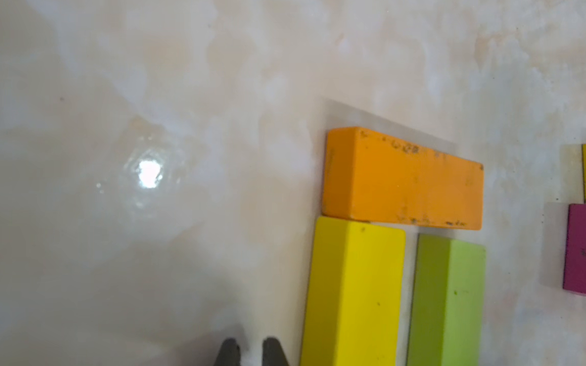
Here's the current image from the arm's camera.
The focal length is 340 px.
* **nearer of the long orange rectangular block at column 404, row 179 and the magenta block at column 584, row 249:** long orange rectangular block
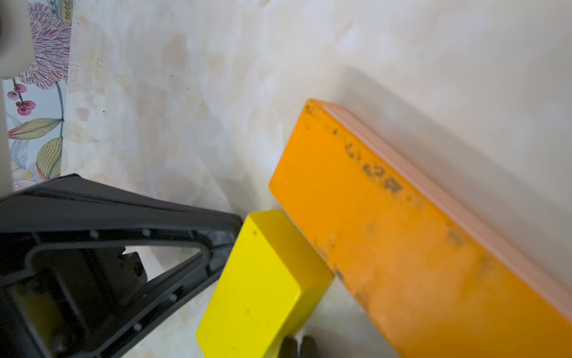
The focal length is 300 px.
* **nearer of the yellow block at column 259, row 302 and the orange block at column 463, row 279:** orange block
